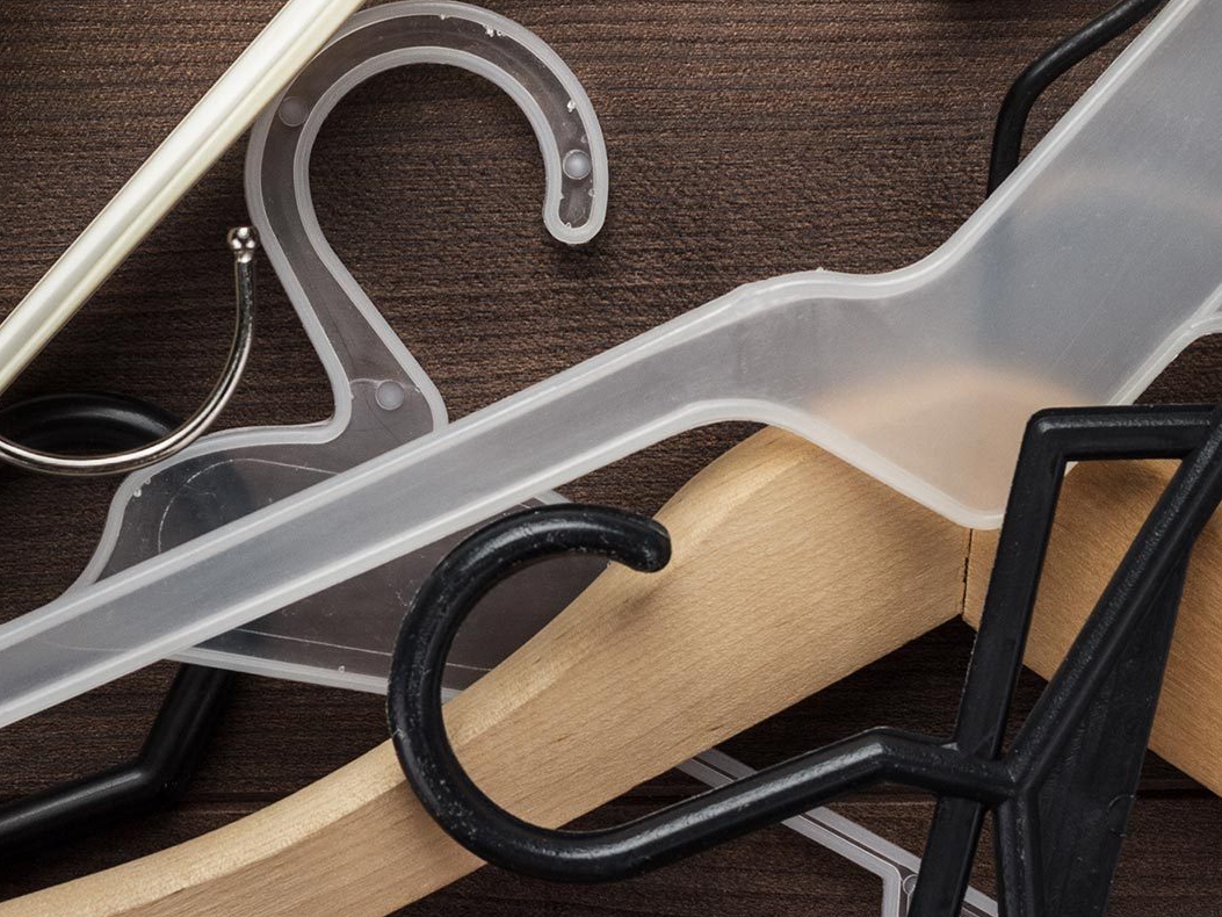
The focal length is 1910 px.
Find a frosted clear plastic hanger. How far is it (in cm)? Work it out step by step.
Location: (363, 356)
Edges: (274, 673), (463, 6)
Apparent size = sqrt((463 - 274)^2 + (673 - 6)^2) = 693 px
Real size: about 9.9 cm
Depth = focal length * real size / apparent size = 1910 * 9.9 / 693 = 27.3 cm
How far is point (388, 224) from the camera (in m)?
0.295
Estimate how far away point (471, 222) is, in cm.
29.5
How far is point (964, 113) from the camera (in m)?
0.291
